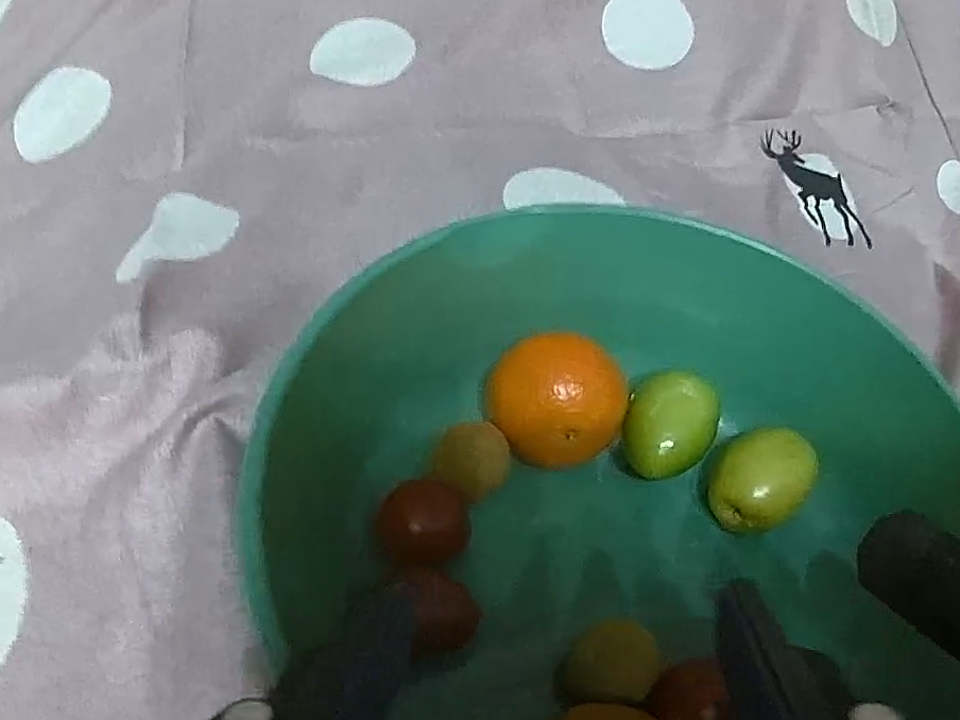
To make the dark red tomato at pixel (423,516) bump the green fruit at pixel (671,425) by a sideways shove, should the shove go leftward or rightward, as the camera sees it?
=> Rightward.
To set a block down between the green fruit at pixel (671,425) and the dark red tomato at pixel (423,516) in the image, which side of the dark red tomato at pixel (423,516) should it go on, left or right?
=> Right.
